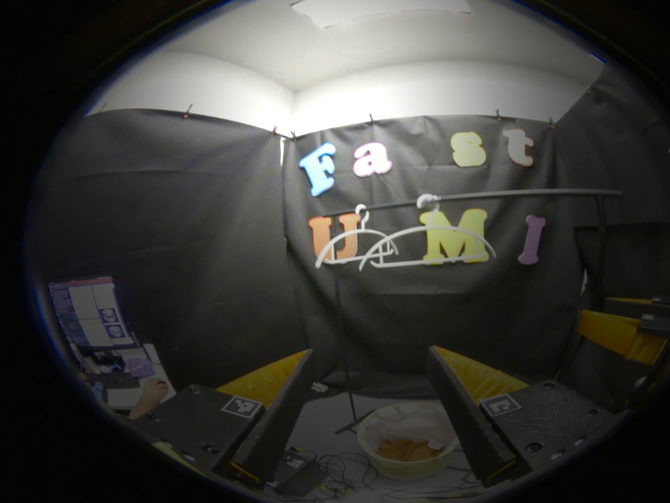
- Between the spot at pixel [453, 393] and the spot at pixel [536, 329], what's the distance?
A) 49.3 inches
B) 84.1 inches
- A
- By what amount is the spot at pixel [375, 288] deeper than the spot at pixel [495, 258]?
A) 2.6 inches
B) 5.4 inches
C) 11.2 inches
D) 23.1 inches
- C
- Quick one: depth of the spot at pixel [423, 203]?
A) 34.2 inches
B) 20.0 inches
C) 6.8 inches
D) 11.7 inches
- B
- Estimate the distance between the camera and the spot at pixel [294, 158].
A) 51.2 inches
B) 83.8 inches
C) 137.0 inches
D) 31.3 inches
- A
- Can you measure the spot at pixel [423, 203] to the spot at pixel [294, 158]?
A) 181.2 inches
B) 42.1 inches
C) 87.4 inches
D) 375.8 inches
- B
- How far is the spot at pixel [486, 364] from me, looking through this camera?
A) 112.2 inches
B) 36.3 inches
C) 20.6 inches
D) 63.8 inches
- B
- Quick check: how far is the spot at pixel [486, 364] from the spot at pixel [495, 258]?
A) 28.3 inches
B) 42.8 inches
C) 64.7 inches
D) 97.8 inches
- A
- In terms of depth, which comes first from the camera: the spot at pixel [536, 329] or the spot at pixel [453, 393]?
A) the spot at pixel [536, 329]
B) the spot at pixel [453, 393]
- B
